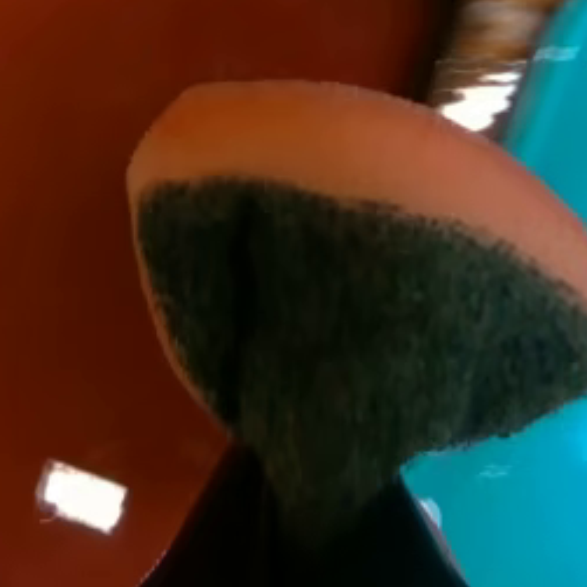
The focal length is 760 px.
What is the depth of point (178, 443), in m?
0.24
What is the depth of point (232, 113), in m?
0.08
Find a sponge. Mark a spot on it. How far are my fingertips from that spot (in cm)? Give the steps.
Where the fingertips would meet: at (297, 455), depth ≈ 9.5 cm
Sponge: at (382, 288), depth ≈ 7.1 cm
Forward = object depth - fingertip depth = 7.1 - 9.5 = -2.4 cm
Right of the fingertips ≈ 0.8 cm
Down from the fingertips ≈ -2.4 cm
Total distance = sqrt(forward^2 + right^2 + down^2) = sqrt((-2.4)^2 + 0.8^2 + (-2.4)^2) = 3.5 cm
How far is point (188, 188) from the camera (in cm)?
7.5
